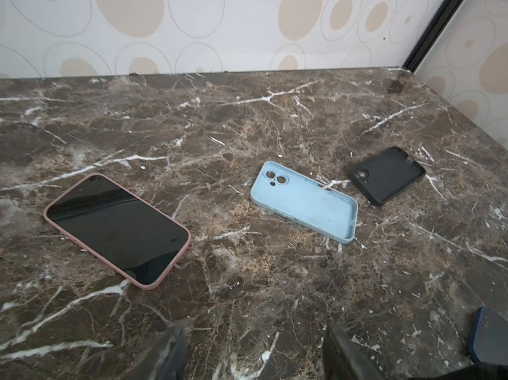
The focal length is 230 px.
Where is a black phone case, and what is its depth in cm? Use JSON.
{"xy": [388, 171], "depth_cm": 39.8}
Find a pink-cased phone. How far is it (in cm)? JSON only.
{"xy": [153, 284], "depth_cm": 23.2}
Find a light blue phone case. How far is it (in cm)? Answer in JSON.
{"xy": [289, 194], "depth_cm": 33.5}
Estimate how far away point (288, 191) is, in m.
0.34
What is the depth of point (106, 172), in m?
0.30
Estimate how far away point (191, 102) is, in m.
0.41
